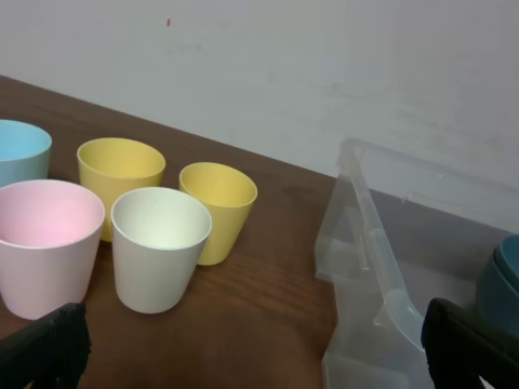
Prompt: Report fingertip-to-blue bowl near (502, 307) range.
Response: 34.3 centimeters

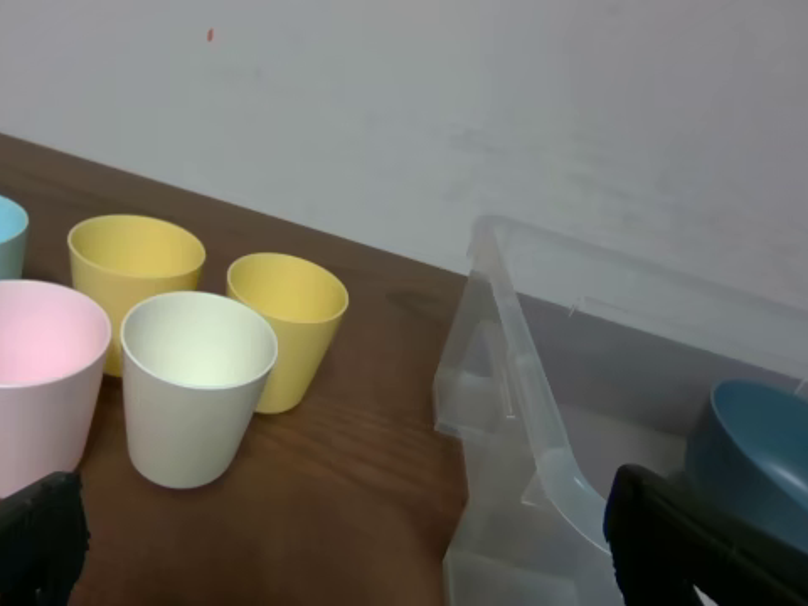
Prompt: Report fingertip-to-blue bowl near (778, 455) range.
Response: 41.8 centimeters

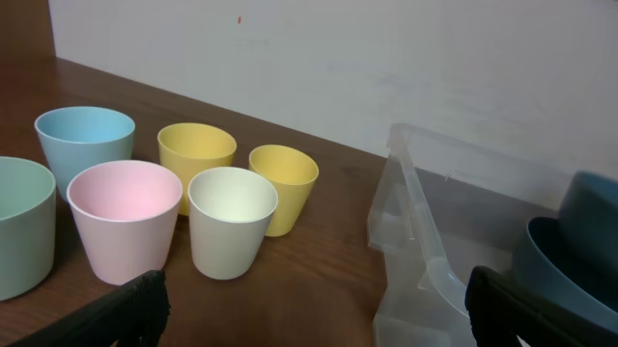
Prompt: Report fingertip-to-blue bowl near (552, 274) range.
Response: 32.2 centimeters

